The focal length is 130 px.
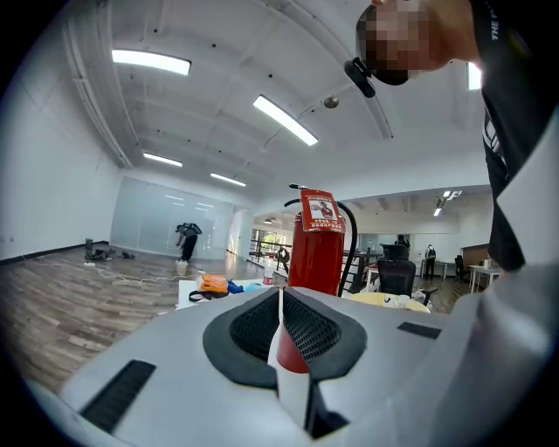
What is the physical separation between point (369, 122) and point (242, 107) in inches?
108.65

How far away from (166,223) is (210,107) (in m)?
3.950

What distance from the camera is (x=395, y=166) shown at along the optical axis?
199.9 centimetres

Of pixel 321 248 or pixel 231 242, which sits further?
pixel 231 242

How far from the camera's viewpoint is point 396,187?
1.967m

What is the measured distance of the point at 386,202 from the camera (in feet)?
14.993

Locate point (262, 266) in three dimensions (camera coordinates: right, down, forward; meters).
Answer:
(-0.714, 1.681, 4.902)

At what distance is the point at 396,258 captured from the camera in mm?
1038

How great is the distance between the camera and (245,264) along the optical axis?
15.712 feet

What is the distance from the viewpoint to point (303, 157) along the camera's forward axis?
12.581 feet

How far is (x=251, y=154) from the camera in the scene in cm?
407.4

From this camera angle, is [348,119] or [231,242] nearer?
[348,119]

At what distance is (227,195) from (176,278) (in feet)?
12.793

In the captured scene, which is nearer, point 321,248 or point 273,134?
point 321,248

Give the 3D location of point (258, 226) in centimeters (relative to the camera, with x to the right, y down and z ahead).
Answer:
(-103.8, 16.4, 614.3)

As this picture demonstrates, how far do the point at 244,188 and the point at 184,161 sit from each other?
107.46 inches

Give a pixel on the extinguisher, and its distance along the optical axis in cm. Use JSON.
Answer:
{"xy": [315, 249], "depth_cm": 28.0}

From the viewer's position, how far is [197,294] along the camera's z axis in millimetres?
539
